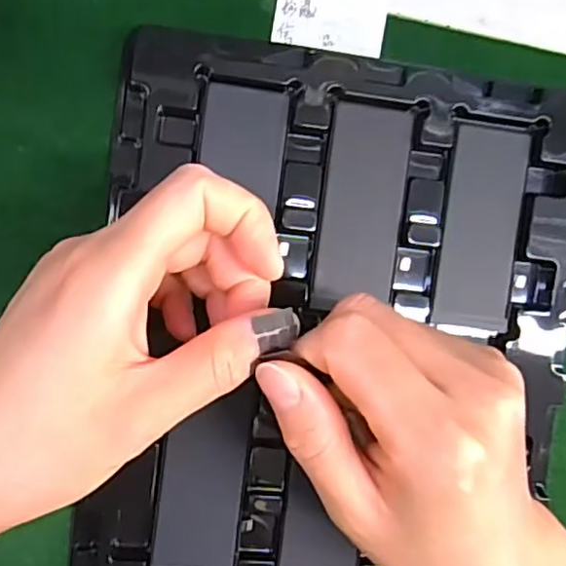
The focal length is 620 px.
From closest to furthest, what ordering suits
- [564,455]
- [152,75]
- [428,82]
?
[152,75] < [428,82] < [564,455]

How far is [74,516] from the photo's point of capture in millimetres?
271

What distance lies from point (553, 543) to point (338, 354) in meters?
0.12

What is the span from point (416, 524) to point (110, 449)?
9.4 centimetres

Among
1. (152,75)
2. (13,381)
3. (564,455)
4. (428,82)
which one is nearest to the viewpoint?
(13,381)

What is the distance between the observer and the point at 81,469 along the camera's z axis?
6.94 inches

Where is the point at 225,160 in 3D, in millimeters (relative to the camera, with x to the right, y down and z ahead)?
(-26, -54, 270)

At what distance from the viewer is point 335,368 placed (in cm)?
18.7

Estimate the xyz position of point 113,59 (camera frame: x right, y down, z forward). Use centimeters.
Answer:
(-7.4, -9.6, 26.0)

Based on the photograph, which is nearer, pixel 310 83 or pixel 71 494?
pixel 71 494

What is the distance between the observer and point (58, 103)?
0.26m

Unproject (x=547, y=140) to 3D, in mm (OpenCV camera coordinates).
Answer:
(120, -65, 295)

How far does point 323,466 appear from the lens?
0.637 ft

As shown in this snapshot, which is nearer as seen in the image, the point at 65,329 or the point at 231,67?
the point at 65,329

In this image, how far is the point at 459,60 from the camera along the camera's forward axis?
0.29 metres

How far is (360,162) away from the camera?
0.28m

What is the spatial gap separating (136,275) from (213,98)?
0.12 meters

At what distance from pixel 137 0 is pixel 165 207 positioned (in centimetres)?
13.1

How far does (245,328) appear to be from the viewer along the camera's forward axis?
0.631 ft

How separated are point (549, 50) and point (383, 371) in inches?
7.90

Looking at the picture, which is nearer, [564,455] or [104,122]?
[104,122]

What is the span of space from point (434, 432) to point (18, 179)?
0.19m

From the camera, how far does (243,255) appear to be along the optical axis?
20.0 cm
